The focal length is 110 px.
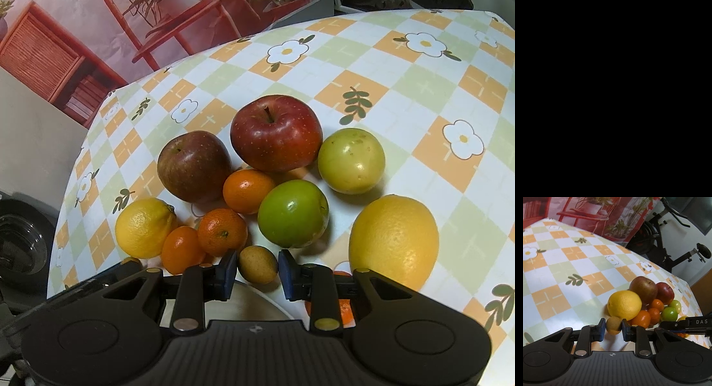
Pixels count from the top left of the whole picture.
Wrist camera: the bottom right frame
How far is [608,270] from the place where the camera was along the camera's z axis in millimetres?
280

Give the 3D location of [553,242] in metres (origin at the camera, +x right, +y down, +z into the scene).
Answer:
(-0.176, -0.139, 0.245)

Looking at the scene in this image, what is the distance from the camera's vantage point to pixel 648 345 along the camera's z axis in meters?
0.068

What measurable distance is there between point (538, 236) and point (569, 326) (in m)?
0.279

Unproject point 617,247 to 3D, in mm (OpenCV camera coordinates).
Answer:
(1, -171, 399)

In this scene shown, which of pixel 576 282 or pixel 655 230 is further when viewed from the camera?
pixel 655 230

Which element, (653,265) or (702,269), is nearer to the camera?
(653,265)

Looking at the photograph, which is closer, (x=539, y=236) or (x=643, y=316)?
(x=643, y=316)

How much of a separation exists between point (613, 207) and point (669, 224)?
3.068ft

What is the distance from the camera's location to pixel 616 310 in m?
0.171

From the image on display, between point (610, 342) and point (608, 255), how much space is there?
10.00 inches

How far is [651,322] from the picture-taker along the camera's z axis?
21.4 centimetres

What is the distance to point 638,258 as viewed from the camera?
1.404 ft

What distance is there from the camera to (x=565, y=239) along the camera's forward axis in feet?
0.904

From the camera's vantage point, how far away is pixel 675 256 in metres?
1.291

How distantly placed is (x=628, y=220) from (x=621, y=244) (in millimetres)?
352

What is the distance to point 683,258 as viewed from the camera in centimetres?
101.8
